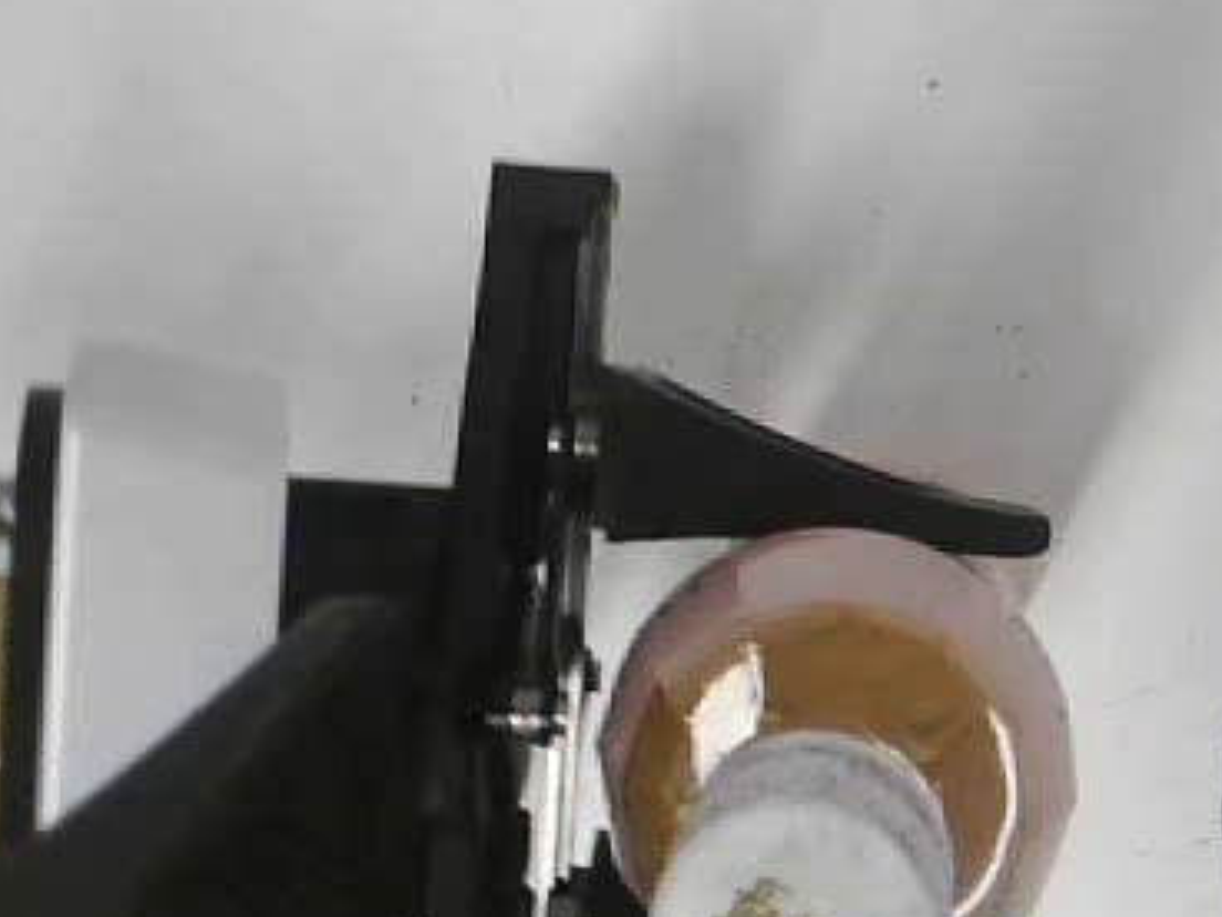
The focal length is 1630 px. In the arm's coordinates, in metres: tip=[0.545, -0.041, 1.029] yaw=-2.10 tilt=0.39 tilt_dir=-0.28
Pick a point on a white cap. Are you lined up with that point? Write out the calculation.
White cap: at (805, 898)
Where the gripper would land: (895, 498)
Gap right in the picture ≈ -0.004 m
Gap up in the picture ≈ -0.027 m
Picture right, in the arm's axes = (cos(yaw), sin(yaw)) = (cos(-2.10), sin(-2.10)) = (-0.505, -0.863)
Picture up, in the arm's axes = (-sin(yaw), cos(yaw)) = (0.863, -0.505)
Move = gap right · picture right + gap up · picture up = -0.004 · (-0.505, -0.863) + (-0.027) · (0.863, -0.505) = (-0.021, 0.017) m
Target = tip + move = (0.545, -0.041) + (-0.021, 0.017) = (0.524, -0.024) m
Length of the move = √((-0.021)² + 0.017²) = 0.027 m
Lined up (within 0.02 m)? 0.027 ≥ 0.02, so no
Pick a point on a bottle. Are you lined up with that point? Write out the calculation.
Bottle: at (921, 822)
Where the gripper would land: (895, 498)
Gap right in the picture ≈ 0.007 m
Gap up in the picture ≈ -0.022 m
Picture right, in the arm's axes = (cos(yaw), sin(yaw)) = (cos(-2.10), sin(-2.10)) = (-0.505, -0.863)
Picture up, in the arm's axes = (-sin(yaw), cos(yaw)) = (0.863, -0.505)
Move = gap right · picture right + gap up · picture up = 0.007 · (-0.505, -0.863) + (-0.022) · (0.863, -0.505) = (-0.023, 0.005) m
Target = tip + move = (0.545, -0.041) + (-0.023, 0.005) = (0.522, -0.036) m
Length of the move = √((-0.023)² + 0.005²) = 0.024 m
Lined up (within 0.02 m)? 0.024 ≥ 0.02, so no
